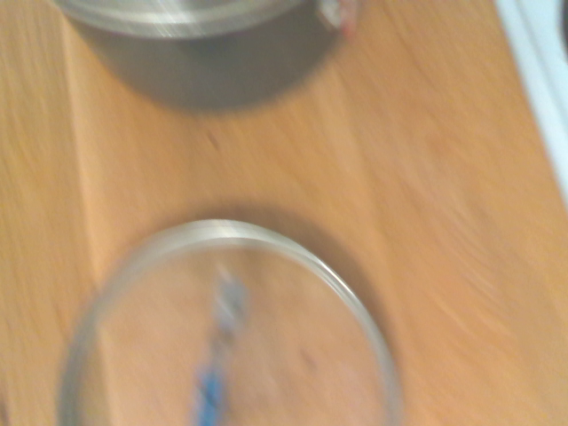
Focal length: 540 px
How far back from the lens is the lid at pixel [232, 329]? 0.296 metres
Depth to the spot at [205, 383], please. 0.291 metres
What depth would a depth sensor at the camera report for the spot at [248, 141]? 0.309 metres
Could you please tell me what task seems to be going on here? It looks like a kitchen task involving cookware, possibly handling a round clear cover near a pot, though the blurry photo doesn't make it certain.
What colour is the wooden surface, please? The wooden surface is a warm light brown, with an orange tint.
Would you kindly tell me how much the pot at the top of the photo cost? I'm sorry, but I can't tell the pot's price from a photo.
